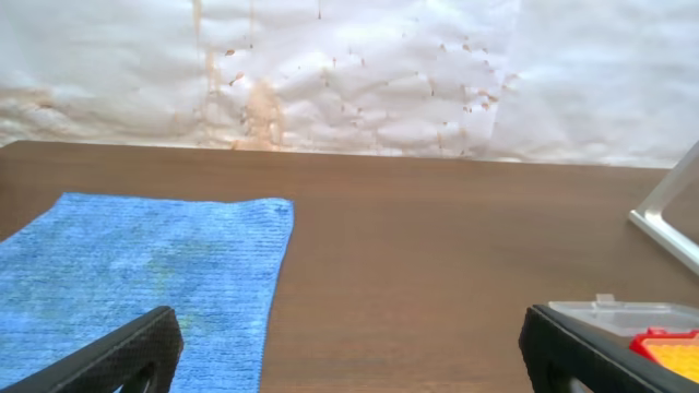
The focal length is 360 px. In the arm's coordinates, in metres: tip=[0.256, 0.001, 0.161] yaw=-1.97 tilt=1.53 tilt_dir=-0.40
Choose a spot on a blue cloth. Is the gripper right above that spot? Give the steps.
Blue cloth: at (117, 255)
Going straight down, the gripper lands: below the image
Gap right in the image ≈ -0.233 m
Gap up in the image ≈ 0.202 m
Image right, in the arm's axes = (cos(yaw), sin(yaw)) = (cos(-1.97), sin(-1.97)) = (-0.389, -0.921)
Image up, in the arm's axes = (-sin(yaw), cos(yaw)) = (0.921, -0.389)
Move = gap right * image right + gap up * image up = -0.233 * (-0.389, -0.921) + 0.202 * (0.921, -0.389) = (0.277, 0.136) m
Goal = tip + move = (0.256, 0.001) + (0.277, 0.136) = (0.533, 0.137) m
Length of the move = sqrt(0.277^2 + 0.136^2) = 0.309 m
Lined up (within 0.02 m)? 0.309 >= 0.02, so no
